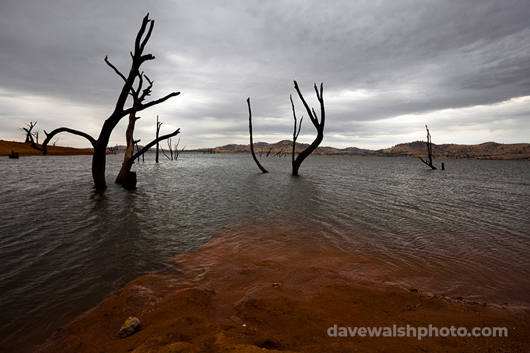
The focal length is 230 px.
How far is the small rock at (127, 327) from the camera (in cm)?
295.7
